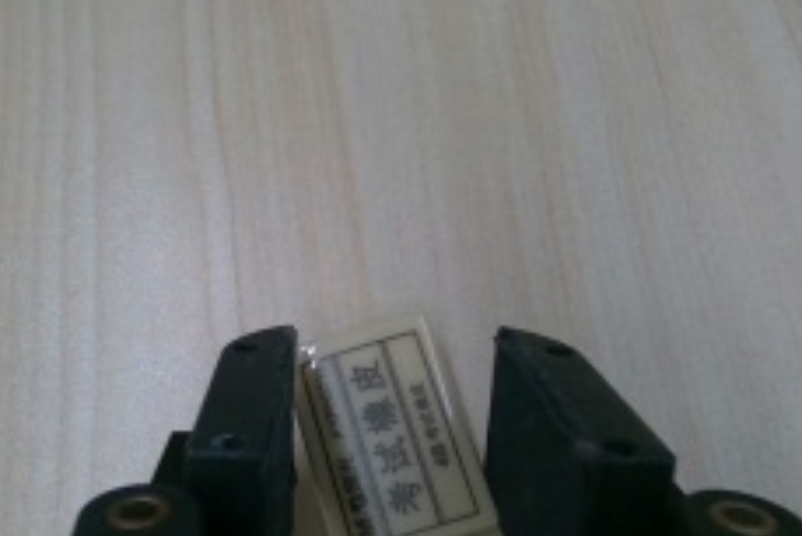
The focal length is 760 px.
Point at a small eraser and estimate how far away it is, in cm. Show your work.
Location: (393, 457)
Opposite edges: (310, 463), (457, 417)
Span in pixels = sqrt((457 - 310)^2 + (463 - 417)^2) = 154 px
Actual span: about 2.1 cm
Depth = focal length * actual span / span in pixels = 760 * 2.1 / 154 = 10.4 cm
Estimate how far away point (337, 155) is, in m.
0.14
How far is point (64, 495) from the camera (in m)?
0.12
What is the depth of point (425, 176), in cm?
13.3
